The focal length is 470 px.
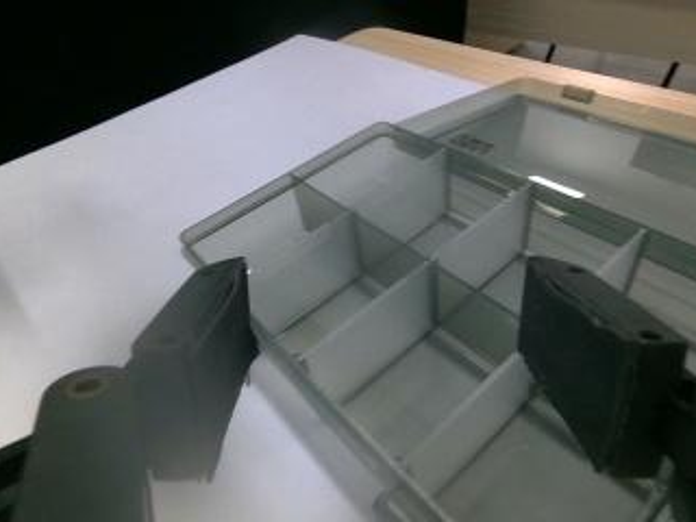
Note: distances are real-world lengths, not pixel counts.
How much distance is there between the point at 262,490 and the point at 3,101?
0.685 metres

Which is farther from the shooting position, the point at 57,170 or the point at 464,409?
the point at 57,170

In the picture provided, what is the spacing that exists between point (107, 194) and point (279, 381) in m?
0.222

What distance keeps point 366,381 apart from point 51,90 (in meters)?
0.685

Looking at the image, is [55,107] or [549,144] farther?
[55,107]

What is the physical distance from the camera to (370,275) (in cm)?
23.0

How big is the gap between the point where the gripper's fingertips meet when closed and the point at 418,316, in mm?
85

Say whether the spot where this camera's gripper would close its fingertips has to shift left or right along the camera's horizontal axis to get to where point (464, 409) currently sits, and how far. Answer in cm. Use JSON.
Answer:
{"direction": "right", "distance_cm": 2.6}

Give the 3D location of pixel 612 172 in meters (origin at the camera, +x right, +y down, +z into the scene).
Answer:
(0.147, -0.049, 0.262)

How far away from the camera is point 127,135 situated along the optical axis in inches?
15.96

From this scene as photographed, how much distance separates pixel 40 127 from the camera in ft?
2.165

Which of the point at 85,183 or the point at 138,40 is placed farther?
the point at 138,40

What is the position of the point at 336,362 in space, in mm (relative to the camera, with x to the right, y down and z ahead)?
(-4, 36, 171)

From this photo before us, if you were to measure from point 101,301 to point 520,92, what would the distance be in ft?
0.976

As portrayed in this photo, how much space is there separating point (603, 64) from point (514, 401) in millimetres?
2081

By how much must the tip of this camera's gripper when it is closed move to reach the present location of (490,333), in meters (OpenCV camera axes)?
(0.045, 0.021, 0.063)

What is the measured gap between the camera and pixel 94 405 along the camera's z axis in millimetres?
64

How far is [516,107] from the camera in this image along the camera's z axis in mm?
315

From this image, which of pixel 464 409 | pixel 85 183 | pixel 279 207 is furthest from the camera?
pixel 85 183

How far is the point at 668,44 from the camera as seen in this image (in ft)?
3.900

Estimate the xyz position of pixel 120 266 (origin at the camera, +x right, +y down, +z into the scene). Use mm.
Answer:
(-133, 3, 276)

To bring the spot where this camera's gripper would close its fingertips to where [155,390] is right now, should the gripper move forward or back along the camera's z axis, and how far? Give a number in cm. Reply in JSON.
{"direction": "back", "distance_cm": 4.4}

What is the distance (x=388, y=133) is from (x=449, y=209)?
0.054 meters

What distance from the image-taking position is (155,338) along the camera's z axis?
7.2cm

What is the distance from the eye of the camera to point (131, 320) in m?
0.242

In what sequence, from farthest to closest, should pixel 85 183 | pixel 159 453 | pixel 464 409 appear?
pixel 85 183
pixel 464 409
pixel 159 453

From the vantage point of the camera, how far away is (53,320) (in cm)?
25.1
